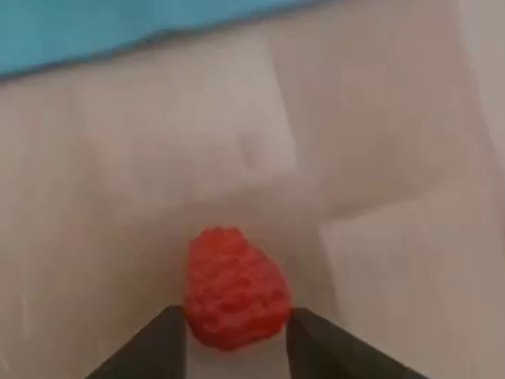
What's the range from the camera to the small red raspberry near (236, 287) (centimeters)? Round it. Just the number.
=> 10
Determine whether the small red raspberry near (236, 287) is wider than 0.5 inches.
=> Yes.
